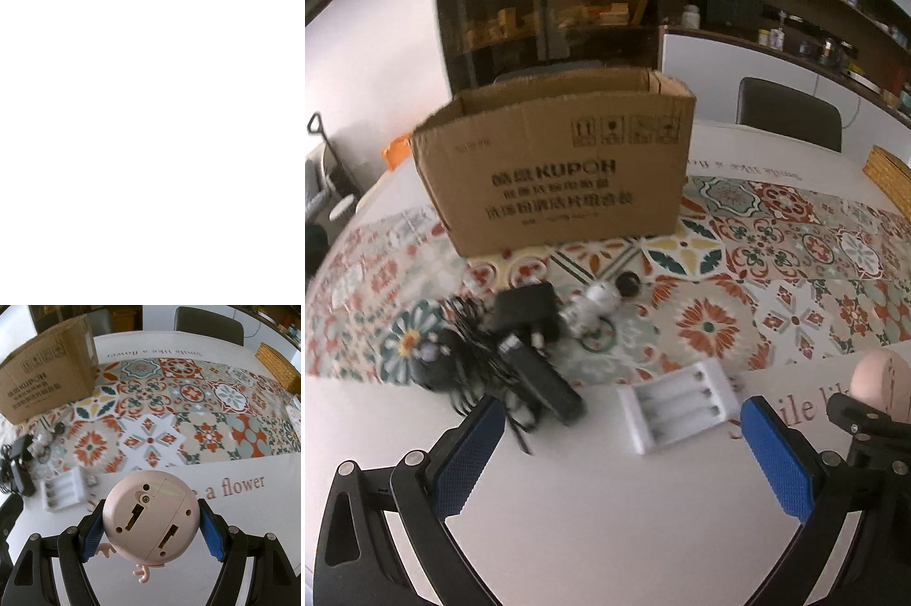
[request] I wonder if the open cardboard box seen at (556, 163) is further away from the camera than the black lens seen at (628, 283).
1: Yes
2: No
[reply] 2: No
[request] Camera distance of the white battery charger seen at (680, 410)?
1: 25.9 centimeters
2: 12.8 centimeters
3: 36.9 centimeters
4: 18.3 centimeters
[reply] 4: 18.3 centimeters
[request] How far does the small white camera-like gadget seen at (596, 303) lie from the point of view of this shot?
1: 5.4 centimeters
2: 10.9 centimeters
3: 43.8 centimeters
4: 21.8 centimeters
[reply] 4: 21.8 centimeters
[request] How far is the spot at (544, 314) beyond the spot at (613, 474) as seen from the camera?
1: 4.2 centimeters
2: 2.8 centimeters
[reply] 1: 4.2 centimeters
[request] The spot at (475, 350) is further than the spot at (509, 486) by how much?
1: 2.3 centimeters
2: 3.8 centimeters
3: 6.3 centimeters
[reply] 2: 3.8 centimeters
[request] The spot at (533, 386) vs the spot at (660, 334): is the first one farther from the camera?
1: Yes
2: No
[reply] 2: No
